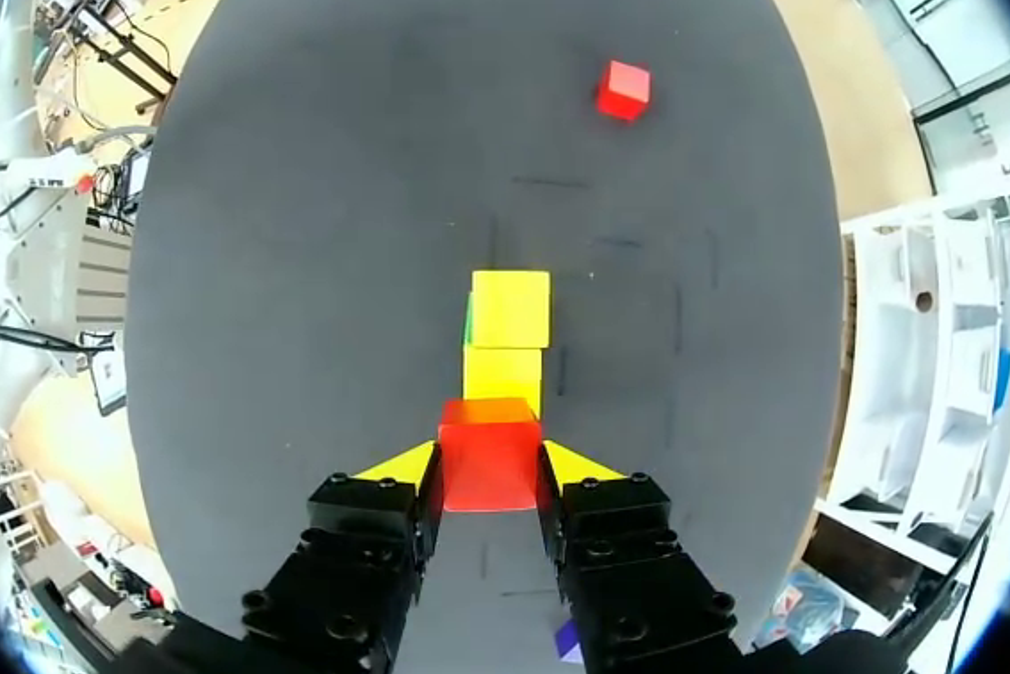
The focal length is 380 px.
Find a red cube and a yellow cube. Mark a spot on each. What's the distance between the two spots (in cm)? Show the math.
Red cube: at (624, 90), depth: about 21.4 cm
Yellow cube: at (510, 300), depth: about 14.5 cm
Offset in the image plane: about 16.5 cm
Depth offset = 21.4 - 14.5 = 6.9 cm
Total distance = sqrt(offset in the image plane^2 + depth offset^2) = sqrt(16.5^2 + 6.9^2) = 17.9 cm
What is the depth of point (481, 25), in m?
0.24
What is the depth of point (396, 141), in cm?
23.2
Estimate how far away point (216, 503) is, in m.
0.22
